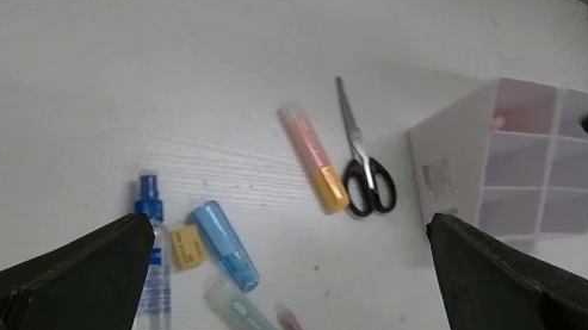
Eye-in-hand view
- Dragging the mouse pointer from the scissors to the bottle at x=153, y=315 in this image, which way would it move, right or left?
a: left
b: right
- a
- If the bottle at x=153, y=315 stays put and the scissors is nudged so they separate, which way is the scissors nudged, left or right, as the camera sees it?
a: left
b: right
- b
